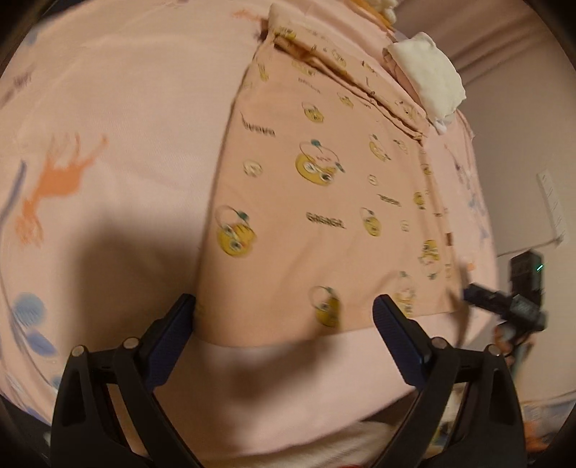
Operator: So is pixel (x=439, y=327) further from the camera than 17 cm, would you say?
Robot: yes
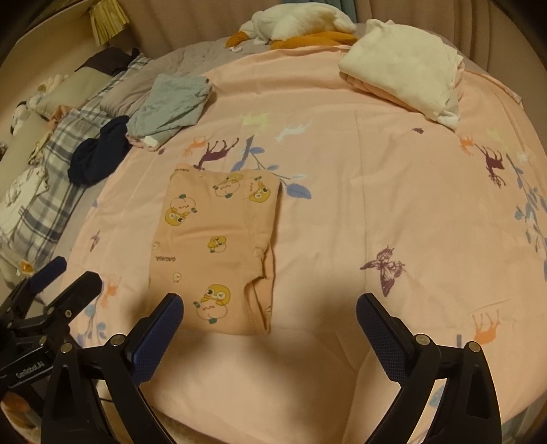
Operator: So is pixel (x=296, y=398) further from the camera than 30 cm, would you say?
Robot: no
